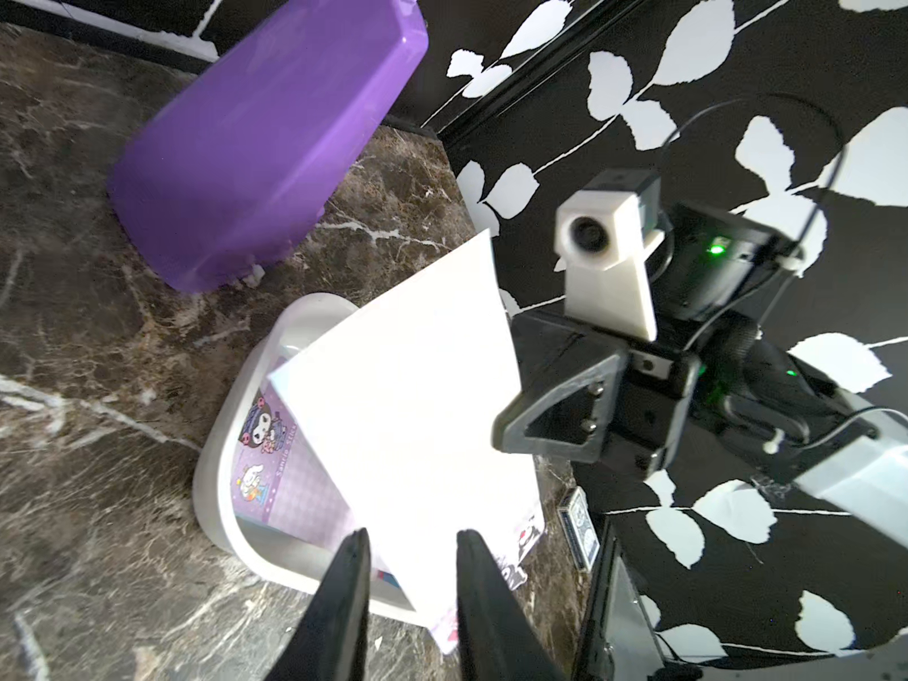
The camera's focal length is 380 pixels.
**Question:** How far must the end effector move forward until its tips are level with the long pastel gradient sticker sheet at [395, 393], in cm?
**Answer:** about 5.4 cm

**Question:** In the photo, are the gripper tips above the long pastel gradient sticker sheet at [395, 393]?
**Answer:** no

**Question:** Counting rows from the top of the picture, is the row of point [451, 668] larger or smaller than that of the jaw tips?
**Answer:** larger

